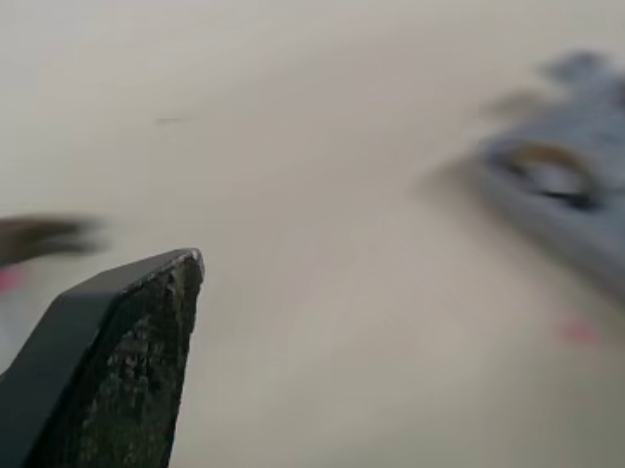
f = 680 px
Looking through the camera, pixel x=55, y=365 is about 2.6 inches away.
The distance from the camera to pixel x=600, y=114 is 13.0 inches.
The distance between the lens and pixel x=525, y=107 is 13.9 inches.
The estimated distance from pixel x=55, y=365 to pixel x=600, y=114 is 12.7 inches.
